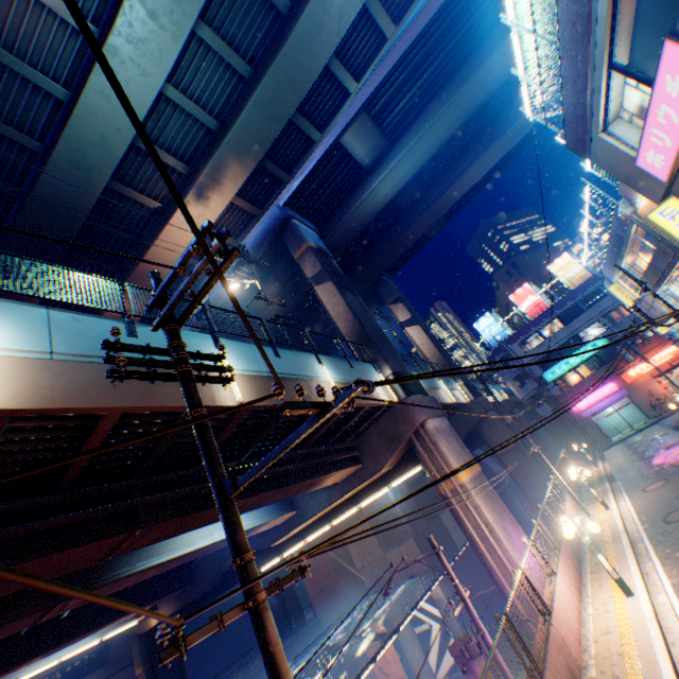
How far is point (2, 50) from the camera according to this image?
1239 cm

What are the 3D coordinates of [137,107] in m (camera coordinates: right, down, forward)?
(-8.54, -9.79, 14.34)

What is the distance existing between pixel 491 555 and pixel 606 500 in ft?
32.9

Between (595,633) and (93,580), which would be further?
(93,580)

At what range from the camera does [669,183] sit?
10.0m

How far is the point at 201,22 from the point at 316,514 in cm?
2398

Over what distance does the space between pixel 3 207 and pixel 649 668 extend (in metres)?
27.6

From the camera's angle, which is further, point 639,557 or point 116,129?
point 116,129

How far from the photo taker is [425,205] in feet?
99.4

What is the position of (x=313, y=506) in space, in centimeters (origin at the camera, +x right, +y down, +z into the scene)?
(-148, 951, 1931)

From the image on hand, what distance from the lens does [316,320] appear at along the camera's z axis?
118 ft

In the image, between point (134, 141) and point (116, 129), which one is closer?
point (116, 129)

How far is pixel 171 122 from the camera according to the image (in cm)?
1656

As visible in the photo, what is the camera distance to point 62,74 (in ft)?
45.1

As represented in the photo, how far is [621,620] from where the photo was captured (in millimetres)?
9227

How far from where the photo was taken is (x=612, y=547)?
44.2ft

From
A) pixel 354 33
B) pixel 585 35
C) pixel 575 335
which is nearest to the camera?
pixel 585 35

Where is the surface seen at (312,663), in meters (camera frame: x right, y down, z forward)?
(-1.55, 18.60, 19.48)

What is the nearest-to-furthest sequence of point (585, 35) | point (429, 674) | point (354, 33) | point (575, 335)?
1. point (585, 35)
2. point (354, 33)
3. point (429, 674)
4. point (575, 335)

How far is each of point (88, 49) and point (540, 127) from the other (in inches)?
1385

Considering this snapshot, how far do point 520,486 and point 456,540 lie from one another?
26.8ft

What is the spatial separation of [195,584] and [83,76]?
97.4 feet

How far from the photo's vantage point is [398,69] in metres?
21.3
